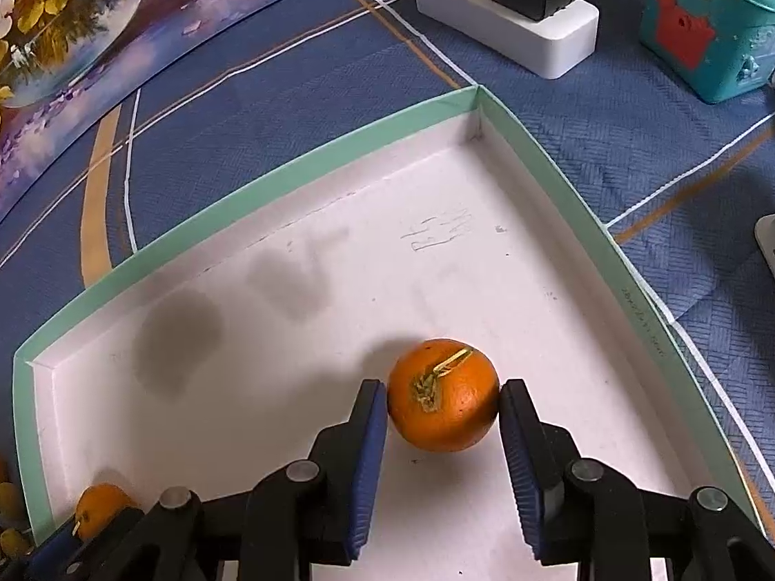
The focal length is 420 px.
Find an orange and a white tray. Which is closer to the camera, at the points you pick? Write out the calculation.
Orange: pixel (442, 389), depth: about 11.1 cm
White tray: pixel (200, 368), depth: about 16.2 cm
Compare the depths: 11.1 < 16.2
Closer to the camera: orange
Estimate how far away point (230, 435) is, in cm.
15.0
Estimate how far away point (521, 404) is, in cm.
10.3
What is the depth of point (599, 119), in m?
0.188
